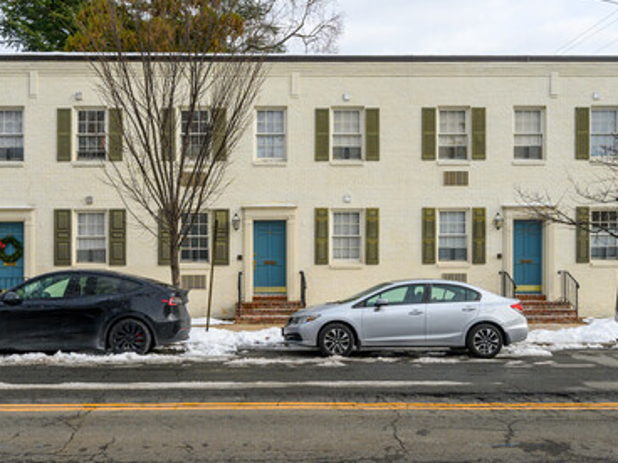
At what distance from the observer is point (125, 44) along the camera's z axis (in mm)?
17315

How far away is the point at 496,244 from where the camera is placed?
1940cm

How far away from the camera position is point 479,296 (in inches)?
515

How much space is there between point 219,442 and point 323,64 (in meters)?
13.6

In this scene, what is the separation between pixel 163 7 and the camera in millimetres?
15149

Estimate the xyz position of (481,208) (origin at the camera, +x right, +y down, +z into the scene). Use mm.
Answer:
(4651, -634, 19286)

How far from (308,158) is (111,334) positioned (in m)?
8.40

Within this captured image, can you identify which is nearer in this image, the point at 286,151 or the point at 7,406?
the point at 7,406

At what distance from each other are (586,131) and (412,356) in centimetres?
987

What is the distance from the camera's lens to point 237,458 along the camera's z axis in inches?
258

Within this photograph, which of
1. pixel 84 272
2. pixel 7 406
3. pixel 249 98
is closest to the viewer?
pixel 7 406

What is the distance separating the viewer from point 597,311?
19.6 metres

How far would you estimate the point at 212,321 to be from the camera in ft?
59.9

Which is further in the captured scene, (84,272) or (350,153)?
(350,153)

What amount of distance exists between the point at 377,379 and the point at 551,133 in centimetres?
1158

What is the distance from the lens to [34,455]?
658cm

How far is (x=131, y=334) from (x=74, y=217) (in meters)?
7.41

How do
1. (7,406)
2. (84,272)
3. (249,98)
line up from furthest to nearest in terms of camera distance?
(249,98) → (84,272) → (7,406)

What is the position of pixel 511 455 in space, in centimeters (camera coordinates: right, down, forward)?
(188, 208, 680)

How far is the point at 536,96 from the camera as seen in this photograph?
1941 centimetres

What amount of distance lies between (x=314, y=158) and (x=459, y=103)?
167 inches

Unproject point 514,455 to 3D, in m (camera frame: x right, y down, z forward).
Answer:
(1.91, 2.08, 6.81)

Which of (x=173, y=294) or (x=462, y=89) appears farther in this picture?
(x=462, y=89)
